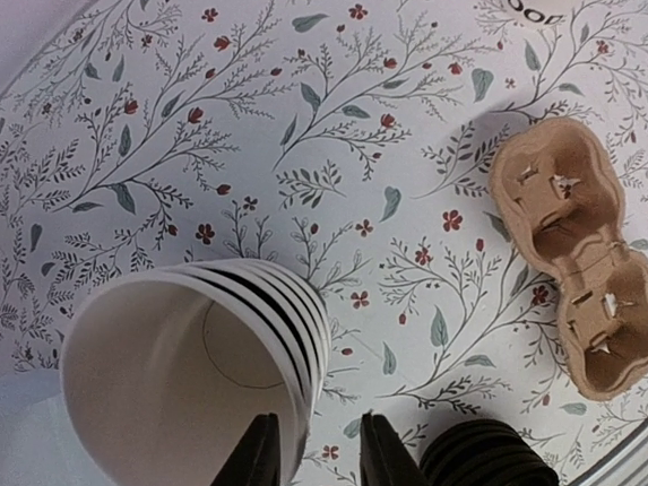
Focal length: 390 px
Input: Does the point at (51, 434) lie beyond 6 inches of the camera? True or false?
Output: true
Input: Does the point at (456, 157) lie beyond 7 inches of the camera? True or false?
Output: true
Input: Does the point at (195, 94) lie beyond 5.4 inches of the camera? True or false?
Output: true
Input: Does the point at (201, 246) lie beyond 20 inches of the camera? True or false?
Output: false
